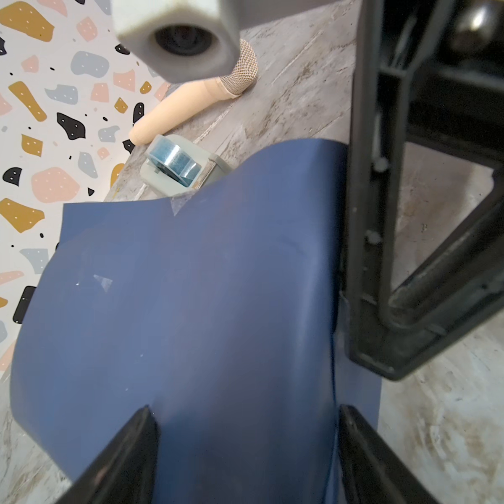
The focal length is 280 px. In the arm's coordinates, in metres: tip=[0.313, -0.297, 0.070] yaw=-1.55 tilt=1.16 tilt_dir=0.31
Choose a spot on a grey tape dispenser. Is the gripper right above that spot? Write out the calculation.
Grey tape dispenser: at (177, 168)
Going straight down, the gripper lands at: (247, 429)
Offset right in the picture ≈ -0.077 m
Offset up in the picture ≈ 0.194 m
Picture right, in the arm's axes = (cos(yaw), sin(yaw)) = (cos(-1.55), sin(-1.55)) = (0.021, -1.000)
Picture up, in the arm's axes = (-sin(yaw), cos(yaw)) = (1.000, 0.021)
Move = offset right × picture right + offset up × picture up = -0.077 × (0.021, -1.000) + 0.194 × (1.000, 0.021) = (0.192, 0.081) m
Target = tip + move = (0.313, -0.297) + (0.192, 0.081) = (0.505, -0.216) m
Length of the move = √(0.192² + 0.081²) = 0.208 m
Lined up (within 0.02 m)? 0.208 ≥ 0.02, so no
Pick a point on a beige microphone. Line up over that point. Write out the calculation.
Beige microphone: at (192, 102)
Going straight down, the gripper lands at: (247, 429)
Offset right in the picture ≈ -0.095 m
Offset up in the picture ≈ 0.346 m
Picture right, in the arm's axes = (cos(yaw), sin(yaw)) = (cos(-1.55), sin(-1.55)) = (0.021, -1.000)
Picture up, in the arm's axes = (-sin(yaw), cos(yaw)) = (1.000, 0.021)
Move = offset right × picture right + offset up × picture up = -0.095 × (0.021, -1.000) + 0.346 × (1.000, 0.021) = (0.344, 0.102) m
Target = tip + move = (0.313, -0.297) + (0.344, 0.102) = (0.657, -0.195) m
Length of the move = √(0.344² + 0.102²) = 0.359 m
Lined up before the move (within 0.02 m)? 0.359 ≥ 0.02, so no
